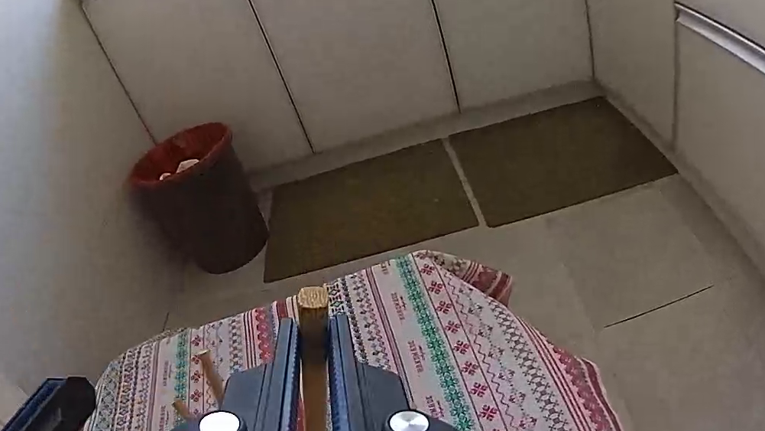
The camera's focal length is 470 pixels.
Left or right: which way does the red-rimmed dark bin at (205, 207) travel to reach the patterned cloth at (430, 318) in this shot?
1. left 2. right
2. right
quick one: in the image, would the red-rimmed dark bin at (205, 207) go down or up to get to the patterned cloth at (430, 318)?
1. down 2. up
1. down
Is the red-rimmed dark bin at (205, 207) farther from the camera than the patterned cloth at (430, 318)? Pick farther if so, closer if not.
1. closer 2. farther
2. farther
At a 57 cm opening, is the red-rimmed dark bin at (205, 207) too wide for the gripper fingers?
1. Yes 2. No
2. No
